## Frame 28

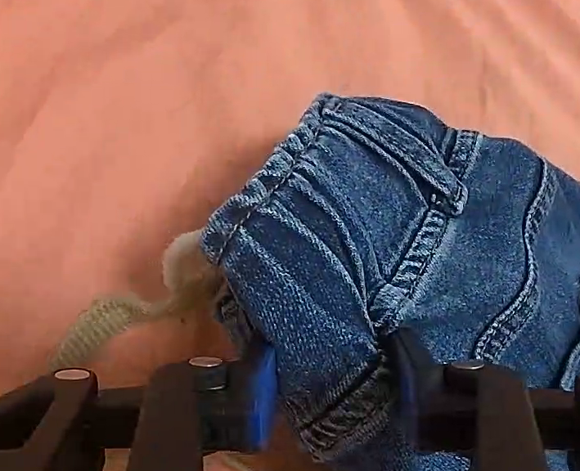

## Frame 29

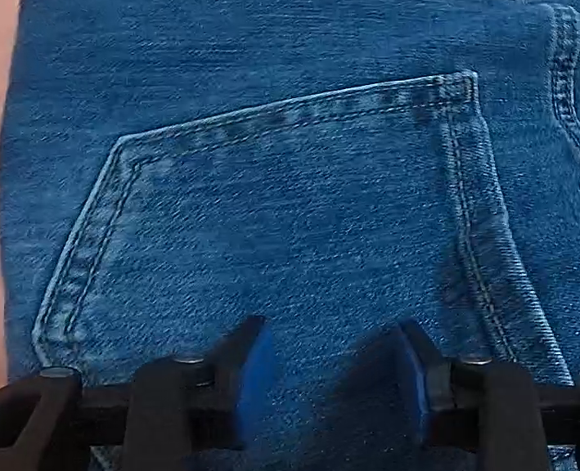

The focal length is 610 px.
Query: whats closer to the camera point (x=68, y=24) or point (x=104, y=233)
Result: Point (x=104, y=233) sits closer.
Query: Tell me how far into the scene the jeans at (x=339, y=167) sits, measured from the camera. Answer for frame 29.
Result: 16 cm.
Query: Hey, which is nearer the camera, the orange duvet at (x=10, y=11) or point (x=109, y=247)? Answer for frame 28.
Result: The closer one is point (x=109, y=247).
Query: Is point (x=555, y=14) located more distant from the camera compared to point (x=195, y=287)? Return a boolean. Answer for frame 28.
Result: true
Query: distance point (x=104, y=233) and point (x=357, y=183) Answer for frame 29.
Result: Around 7 cm, point to point.
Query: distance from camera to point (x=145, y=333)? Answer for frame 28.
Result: Its depth is about 21 cm.
